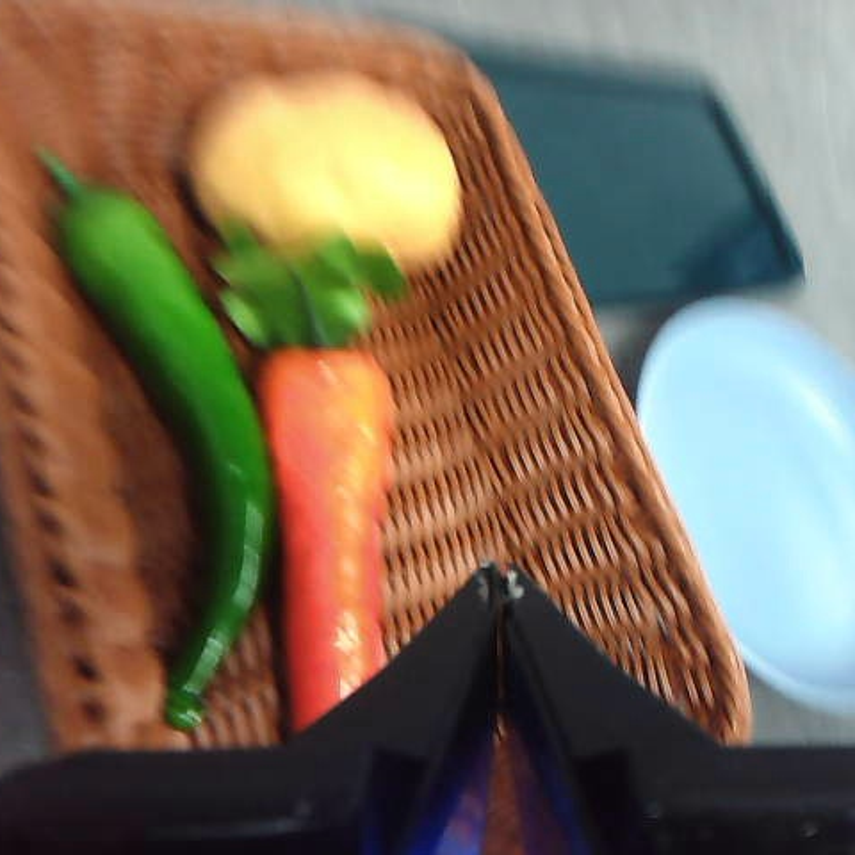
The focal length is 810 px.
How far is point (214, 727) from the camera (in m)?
0.234
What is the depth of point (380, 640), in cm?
26.5
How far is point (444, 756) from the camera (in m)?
0.081
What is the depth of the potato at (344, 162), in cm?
27.2
